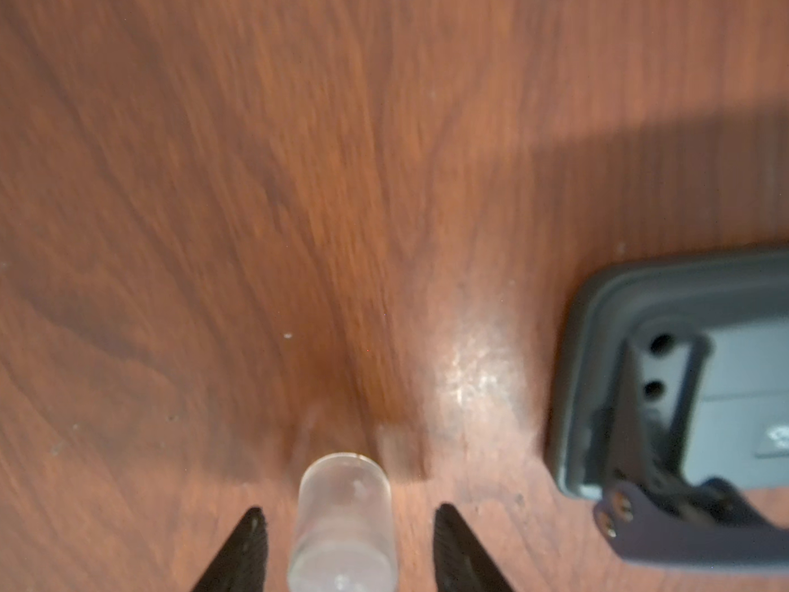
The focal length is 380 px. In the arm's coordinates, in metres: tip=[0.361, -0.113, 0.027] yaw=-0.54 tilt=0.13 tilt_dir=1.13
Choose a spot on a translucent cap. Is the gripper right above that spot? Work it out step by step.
Translucent cap: pixel (342, 539)
Spot straight below the gripper: (354, 518)
Gap right in the image ~ -0.002 m
Gap up in the image ~ 0.006 m (as if seen from straight overhead; perspective puts the point's pixel below the landing spot)
Image right, in the arm's axes = (cos(yaw), sin(yaw)) = (cos(-0.54), sin(-0.54)) = (0.858, -0.514)
Image up, in the arm's axes = (-sin(yaw), cos(yaw)) = (0.514, 0.858)
Move = gap right * image right + gap up * image up = -0.002 * (0.858, -0.514) + 0.006 * (0.514, 0.858) = (0.001, 0.006) m
New position = tip + move = (0.361, -0.113) + (0.001, 0.006) = (0.362, -0.107) m
Length of the move = sqrt(0.001**2 + 0.006**2) = 0.006 m
Lined up (within 0.02 m)? 0.006 < 0.02, so yes
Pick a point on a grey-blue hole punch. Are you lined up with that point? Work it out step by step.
Grey-blue hole punch: pixel (759, 410)
Spot straight below the gripper: (354, 518)
Gap right in the image ~ 0.097 m
Gap up in the image ~ 0.027 m
Image right, in the arm's axes = (cos(yaw), sin(yaw)) = (cos(-0.54), sin(-0.54)) = (0.858, -0.514)
Image up, in the arm's axes = (-sin(yaw), cos(yaw)) = (0.514, 0.858)
Move = gap right * image right + gap up * image up = 0.097 * (0.858, -0.514) + 0.027 * (0.514, 0.858) = (0.097, -0.027) m
New position = tip + move = (0.361, -0.113) + (0.097, -0.027) = (0.458, -0.140) m
Length of the move = sqrt(0.097**2 + (-0.027)**2) = 0.101 m
Lined up (within 0.02 m)? 0.101 >= 0.02, so no
